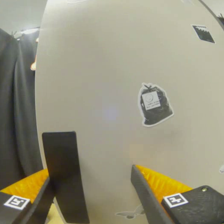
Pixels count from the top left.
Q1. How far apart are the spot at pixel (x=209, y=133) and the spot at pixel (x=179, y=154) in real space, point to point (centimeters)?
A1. Estimated: 5.6 centimetres.

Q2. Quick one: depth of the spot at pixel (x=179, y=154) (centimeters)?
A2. Approximately 15.1 centimetres.

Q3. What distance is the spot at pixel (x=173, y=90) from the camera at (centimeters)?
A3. About 15.4 centimetres from the camera.

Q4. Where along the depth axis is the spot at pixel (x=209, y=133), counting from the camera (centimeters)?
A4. 15.6 centimetres or so.

